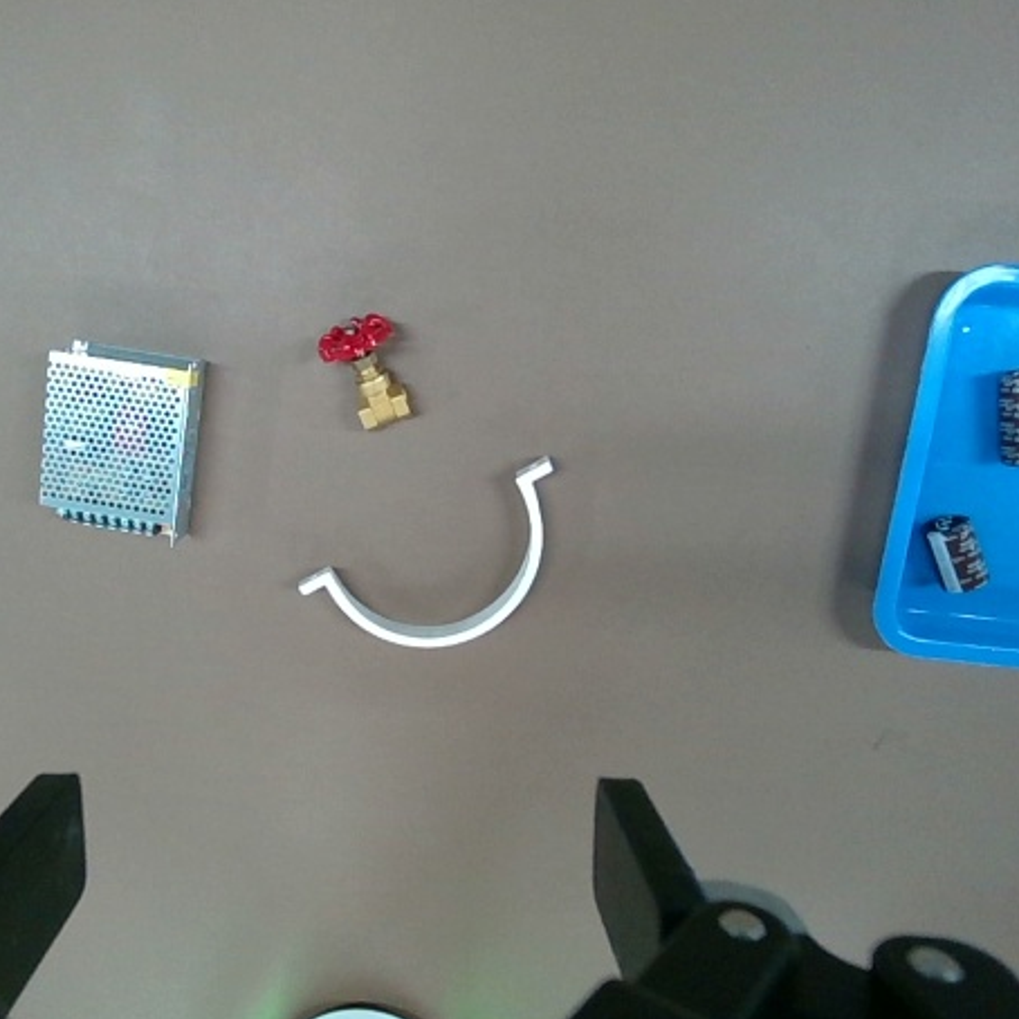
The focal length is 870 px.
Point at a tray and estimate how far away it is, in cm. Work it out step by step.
Position in the image: (1006, 317)
Edge pixels: (988, 268), (988, 663)
Span in pixels = 663 - 268 = 395 px
Real span ≈ 26.6 cm
Distance = focal length × real span / span in pixels = 870 × 26.6 / 395 = 58.6 cm
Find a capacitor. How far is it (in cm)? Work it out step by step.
Position in the image: (952, 537)
Edge pixels: (944, 517), (970, 591)
Span in pixels = √((970 - 944)² + (591 - 517)²) = 78 px
Real span ≈ 5.4 cm
Distance = focal length × real span / span in pixels = 870 × 5.4 / 78 = 60.2 cm
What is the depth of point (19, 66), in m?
0.591
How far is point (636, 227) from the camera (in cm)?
58.4
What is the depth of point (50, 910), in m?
0.138
